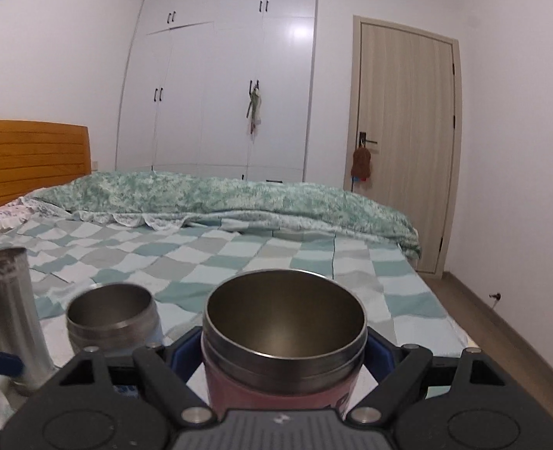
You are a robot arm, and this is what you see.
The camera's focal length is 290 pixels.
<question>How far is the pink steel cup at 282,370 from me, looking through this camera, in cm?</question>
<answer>8.9 centimeters</answer>
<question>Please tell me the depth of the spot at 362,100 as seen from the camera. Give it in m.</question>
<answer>1.990 meters</answer>
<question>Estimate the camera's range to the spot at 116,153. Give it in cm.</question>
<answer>234.9 centimeters</answer>
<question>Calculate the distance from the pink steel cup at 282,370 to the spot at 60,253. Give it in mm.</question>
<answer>800 millimeters</answer>
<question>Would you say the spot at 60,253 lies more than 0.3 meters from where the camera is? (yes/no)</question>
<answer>yes</answer>
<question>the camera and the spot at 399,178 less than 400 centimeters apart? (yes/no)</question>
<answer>yes</answer>
